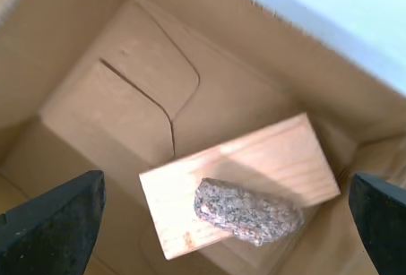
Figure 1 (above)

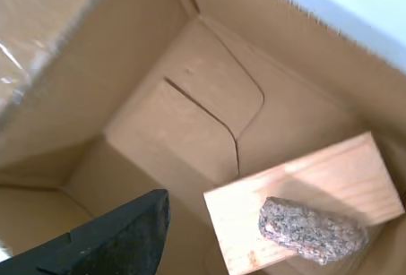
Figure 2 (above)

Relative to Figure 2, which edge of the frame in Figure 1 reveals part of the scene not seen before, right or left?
right
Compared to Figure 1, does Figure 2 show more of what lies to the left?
yes
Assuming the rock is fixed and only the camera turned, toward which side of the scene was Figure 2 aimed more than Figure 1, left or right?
left
